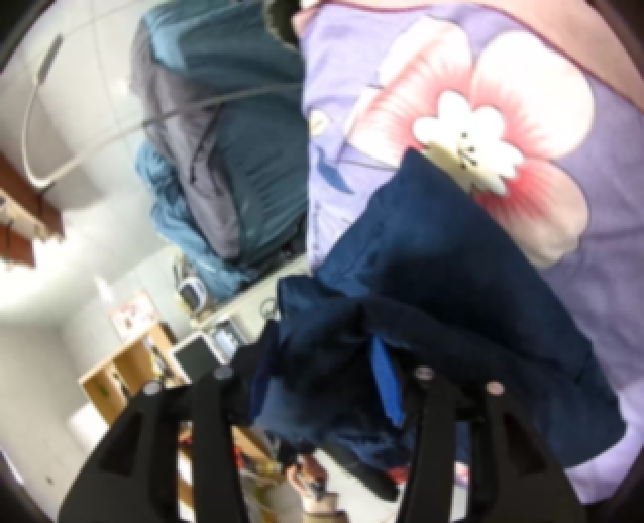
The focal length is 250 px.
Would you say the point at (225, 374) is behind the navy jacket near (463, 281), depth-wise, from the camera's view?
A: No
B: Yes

A

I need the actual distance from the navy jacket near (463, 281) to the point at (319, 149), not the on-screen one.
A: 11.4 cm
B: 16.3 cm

B

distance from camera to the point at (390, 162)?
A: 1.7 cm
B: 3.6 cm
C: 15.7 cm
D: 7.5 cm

C

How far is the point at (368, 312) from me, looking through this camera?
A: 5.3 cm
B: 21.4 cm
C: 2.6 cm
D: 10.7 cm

D

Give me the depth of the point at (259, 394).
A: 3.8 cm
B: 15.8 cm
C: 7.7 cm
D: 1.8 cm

C

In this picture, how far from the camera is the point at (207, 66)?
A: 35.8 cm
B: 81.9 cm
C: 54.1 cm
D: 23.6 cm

A

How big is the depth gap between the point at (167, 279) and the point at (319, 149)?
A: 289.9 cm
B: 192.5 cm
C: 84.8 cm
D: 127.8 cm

B

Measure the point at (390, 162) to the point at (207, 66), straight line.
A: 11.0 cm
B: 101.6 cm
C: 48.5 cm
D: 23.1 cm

C

